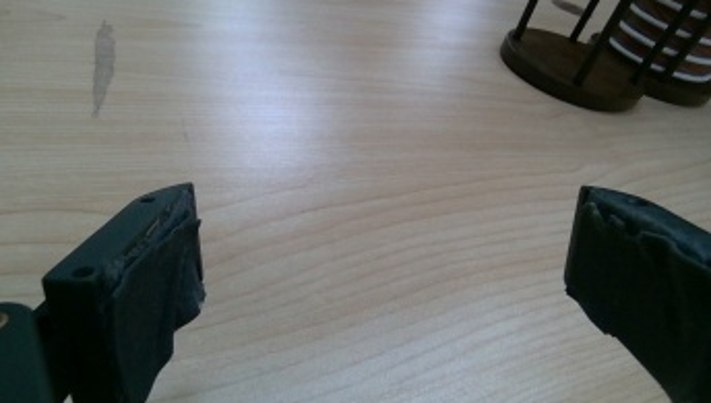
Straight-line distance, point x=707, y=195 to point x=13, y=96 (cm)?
36.1 cm
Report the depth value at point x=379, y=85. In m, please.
0.267 m
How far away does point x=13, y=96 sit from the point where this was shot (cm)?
18.4 cm
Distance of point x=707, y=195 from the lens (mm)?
265 mm
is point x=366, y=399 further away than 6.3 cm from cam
yes
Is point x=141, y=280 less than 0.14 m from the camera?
yes
